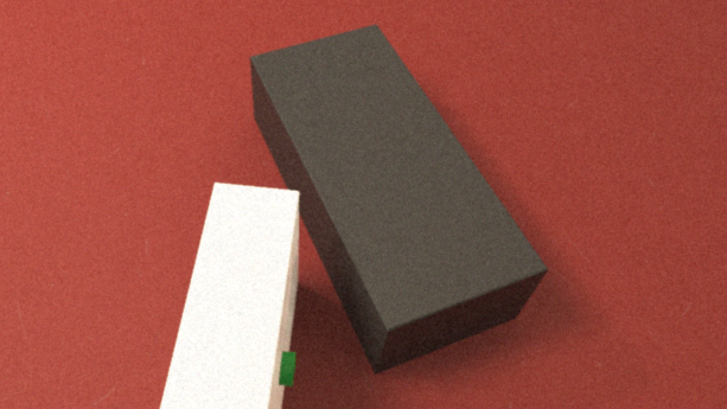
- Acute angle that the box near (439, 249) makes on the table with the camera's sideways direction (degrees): 65 deg
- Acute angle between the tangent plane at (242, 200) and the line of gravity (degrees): 90 deg
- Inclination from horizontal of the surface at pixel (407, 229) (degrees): 0 deg
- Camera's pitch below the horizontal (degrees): 55 deg
